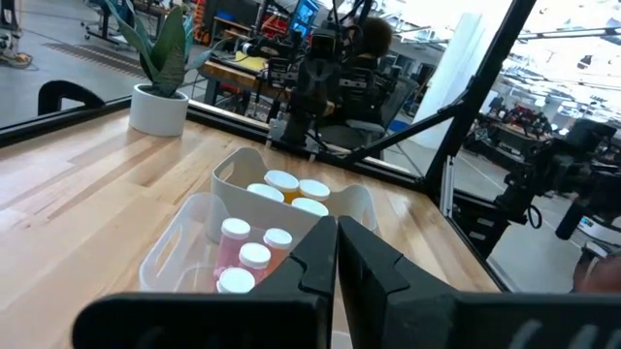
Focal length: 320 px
Looking at the white plant pot at 158,112 and the small white cap at 255,255, the one further back is the white plant pot.
From where the picture was taken, the bottle at 236,228 is about 309 mm away.
The real-world width of the small white cap at 255,255 is close to 28 mm.
The vector from the larger white cap at 236,282 to the white plant pot at 158,112 has a length of 449 mm.
